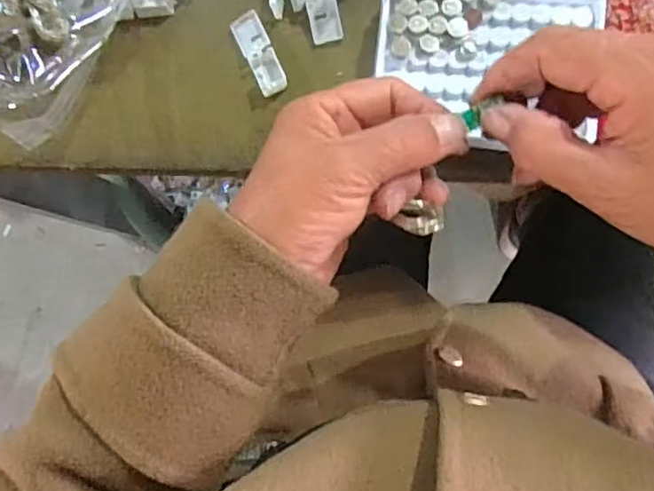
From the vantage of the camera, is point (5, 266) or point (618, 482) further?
point (5, 266)

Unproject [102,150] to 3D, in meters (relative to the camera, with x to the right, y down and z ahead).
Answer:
(-0.148, -0.063, 0.389)

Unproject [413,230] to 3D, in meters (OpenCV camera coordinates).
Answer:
(0.037, -0.007, 0.257)

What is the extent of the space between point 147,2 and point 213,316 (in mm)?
242

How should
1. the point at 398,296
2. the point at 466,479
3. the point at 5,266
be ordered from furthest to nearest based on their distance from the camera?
the point at 5,266, the point at 398,296, the point at 466,479

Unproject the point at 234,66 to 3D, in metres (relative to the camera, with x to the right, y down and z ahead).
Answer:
(-0.060, -0.117, 0.385)

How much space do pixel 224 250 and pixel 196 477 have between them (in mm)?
96

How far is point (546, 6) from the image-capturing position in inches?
13.87

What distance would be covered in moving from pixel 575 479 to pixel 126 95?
1.110ft

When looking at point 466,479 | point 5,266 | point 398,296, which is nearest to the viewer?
point 466,479

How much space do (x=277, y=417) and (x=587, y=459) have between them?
184mm

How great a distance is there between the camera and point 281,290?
24.3cm

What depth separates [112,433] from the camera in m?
0.235

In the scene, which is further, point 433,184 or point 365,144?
point 433,184

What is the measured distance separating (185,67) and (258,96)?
5.4 centimetres

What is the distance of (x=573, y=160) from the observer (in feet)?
0.753

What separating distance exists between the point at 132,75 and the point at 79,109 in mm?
42

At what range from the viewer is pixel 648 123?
213 millimetres

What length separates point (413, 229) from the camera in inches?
10.13

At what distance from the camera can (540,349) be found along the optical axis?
0.404 m

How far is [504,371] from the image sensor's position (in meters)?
0.376

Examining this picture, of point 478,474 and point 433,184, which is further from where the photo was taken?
point 433,184

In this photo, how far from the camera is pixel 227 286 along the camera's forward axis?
23.5 centimetres
